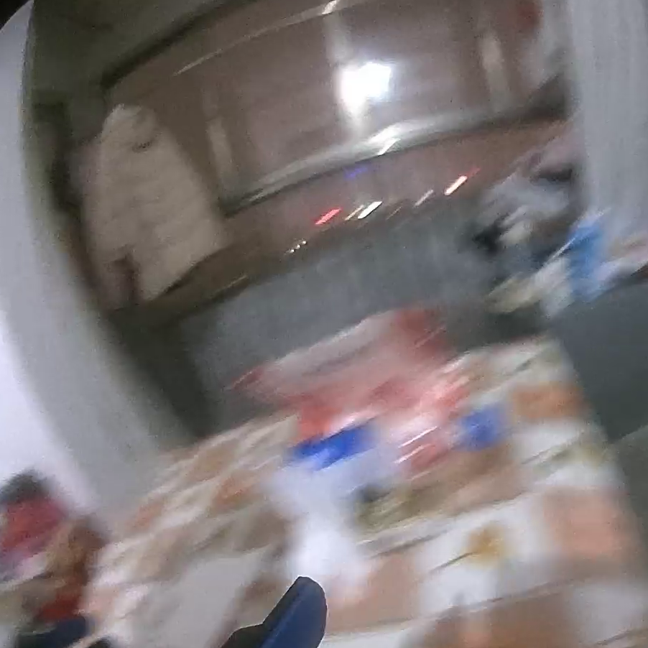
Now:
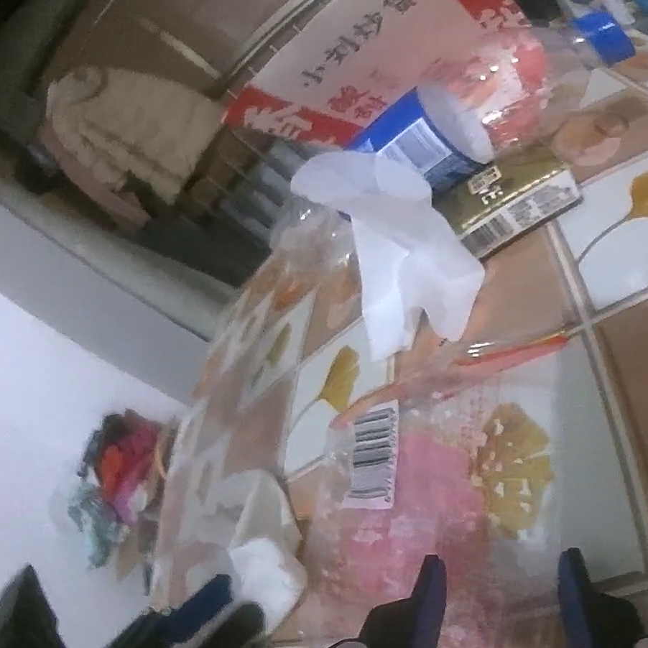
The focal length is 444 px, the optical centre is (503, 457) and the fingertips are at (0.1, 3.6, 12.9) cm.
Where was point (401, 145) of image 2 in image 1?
[340, 468]
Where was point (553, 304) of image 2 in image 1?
[405, 604]
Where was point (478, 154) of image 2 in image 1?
[386, 485]
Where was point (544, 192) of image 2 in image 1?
[422, 524]
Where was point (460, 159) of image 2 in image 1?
[375, 486]
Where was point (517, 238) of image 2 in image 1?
[398, 549]
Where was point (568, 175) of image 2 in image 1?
[440, 515]
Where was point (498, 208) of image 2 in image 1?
[389, 528]
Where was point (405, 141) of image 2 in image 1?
[343, 466]
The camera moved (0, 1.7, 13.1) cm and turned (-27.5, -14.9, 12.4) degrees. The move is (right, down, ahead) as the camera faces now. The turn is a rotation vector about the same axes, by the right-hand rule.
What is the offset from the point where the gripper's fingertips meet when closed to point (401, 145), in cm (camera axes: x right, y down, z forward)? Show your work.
Match in image 1: (340, 468)
Lens distortion: too large to triangulate
Depth ≈ 18.0 cm
Right of the camera ≈ -5.2 cm
Down from the camera ≈ -15.9 cm
Offset = (right, down, depth) - fingertips = (-5.2, -15.9, 18.0) - (0.1, 3.6, 12.9) = (-5.3, -19.5, 5.1) cm
Between the fingers? no
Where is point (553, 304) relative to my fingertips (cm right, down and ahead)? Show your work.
Match in image 1: (405, 604)
Lens distortion: too large to triangulate
Depth ≈ 15.9 cm
Right of the camera ≈ 1.9 cm
Down from the camera ≈ -5.7 cm
Offset = (right, down, depth) - fingertips = (1.9, -5.7, 15.9) - (0.1, 3.6, 12.9) = (1.8, -9.3, 3.0) cm
Between the fingers? no
